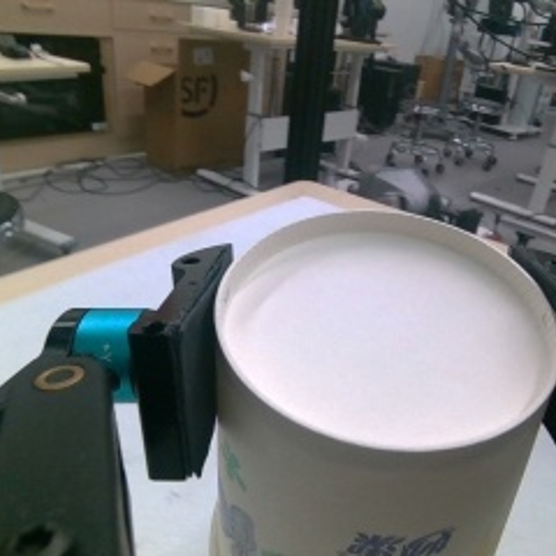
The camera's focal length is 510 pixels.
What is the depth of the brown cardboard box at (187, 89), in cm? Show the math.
Real size ≈ 64.1 cm
Edge pixels: (187, 38), (187, 170)
Size in pixels = 170 - 38 = 132 px
Distance = focal length * real size / size in pixels = 510 * 64.1 / 132 = 247.7 cm
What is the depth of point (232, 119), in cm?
275.8
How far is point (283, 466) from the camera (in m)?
0.077
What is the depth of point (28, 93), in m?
2.400
